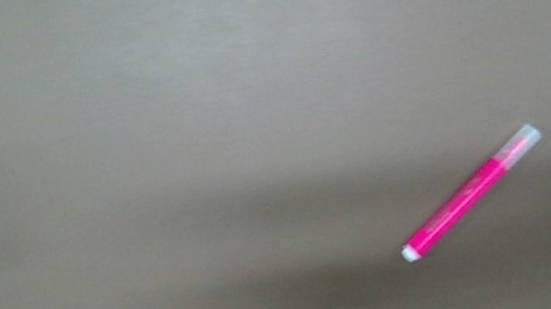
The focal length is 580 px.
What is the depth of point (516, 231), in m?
0.44
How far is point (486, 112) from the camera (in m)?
0.42
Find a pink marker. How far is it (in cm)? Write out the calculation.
Position in the image: (502, 162)
Endpoints: (406, 259), (535, 130)
Apparent size = √((535 - 406)² + (259 - 130)²) = 182 px
Physical size ≈ 13.5 cm
Depth = focal length · physical size / apparent size = 580 · 13.5 / 182 = 43.0 cm
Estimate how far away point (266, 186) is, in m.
0.42
